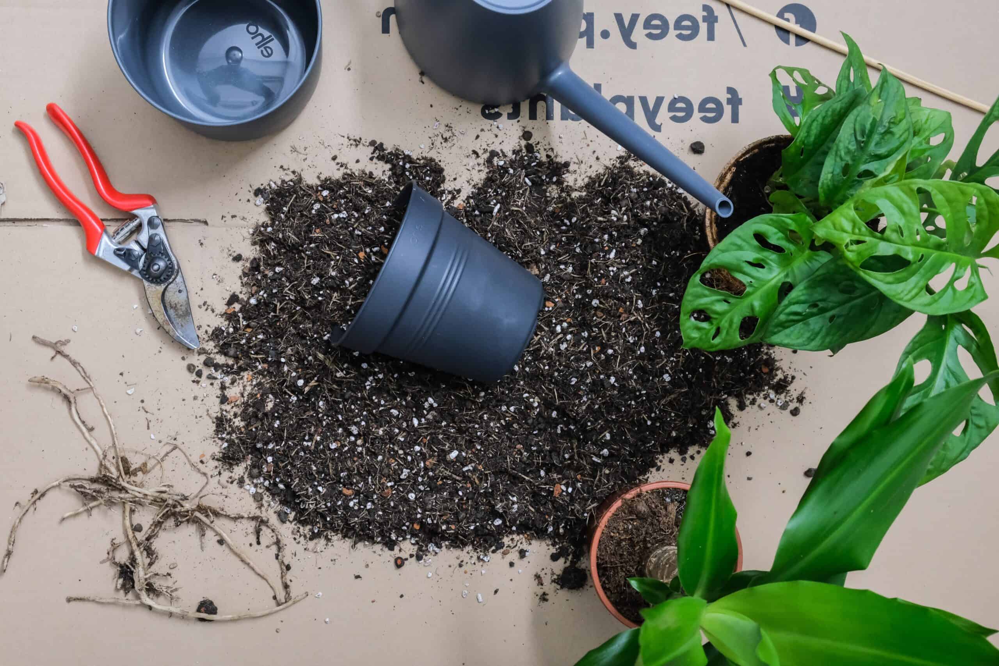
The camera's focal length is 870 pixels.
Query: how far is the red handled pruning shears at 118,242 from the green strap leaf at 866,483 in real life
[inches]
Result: around 21.2 inches
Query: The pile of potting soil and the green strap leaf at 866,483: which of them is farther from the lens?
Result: the pile of potting soil
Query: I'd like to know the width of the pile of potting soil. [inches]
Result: around 16.2 inches
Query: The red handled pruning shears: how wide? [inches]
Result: around 2.3 inches
